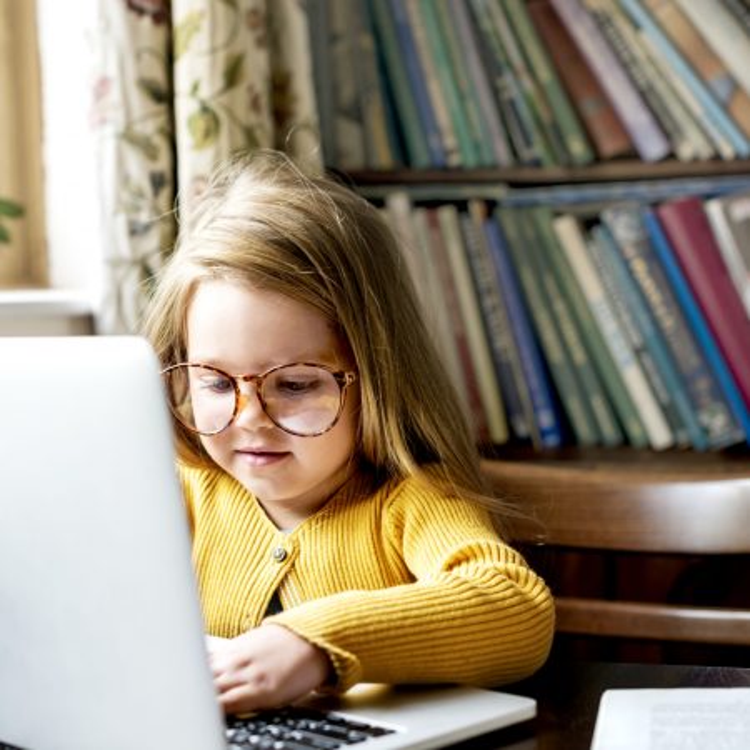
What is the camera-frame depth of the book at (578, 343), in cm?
203.1
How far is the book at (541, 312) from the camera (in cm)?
203.9
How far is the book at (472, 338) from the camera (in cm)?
204.7
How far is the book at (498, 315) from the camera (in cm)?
204.7
